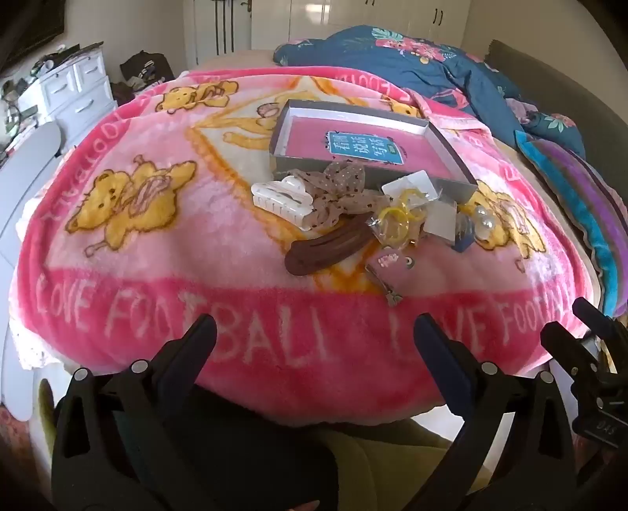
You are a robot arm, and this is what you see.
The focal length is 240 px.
<question>I'd like the distance from the camera to the open grey box at (311, 165). Measure in inches.</question>
<answer>11.1 in or so.</answer>
<question>Which has the lower depth value, the blue floral duvet at (412, 63) or the pink blanket at (156, 282)?</question>
<answer>I'd say the pink blanket.</answer>
<question>does the camera sit more than 20 in from the brown clip at (328, 252)</question>
<answer>No.</answer>
